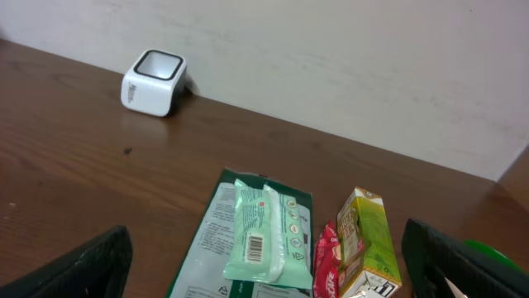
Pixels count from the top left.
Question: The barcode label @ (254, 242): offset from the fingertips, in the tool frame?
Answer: Move the gripper 9 millimetres left, 122 millimetres down and 128 millimetres forward.

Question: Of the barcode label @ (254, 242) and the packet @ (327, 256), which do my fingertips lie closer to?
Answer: Pretty sure it's the barcode label.

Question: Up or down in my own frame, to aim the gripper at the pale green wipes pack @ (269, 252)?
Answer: It's down.

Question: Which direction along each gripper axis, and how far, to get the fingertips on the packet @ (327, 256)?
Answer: The TCP reaches the packet @ (327, 256) after a tool-frame translation of 72 millimetres right, 161 millimetres down and 148 millimetres forward.

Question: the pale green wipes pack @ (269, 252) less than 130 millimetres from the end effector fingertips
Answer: no

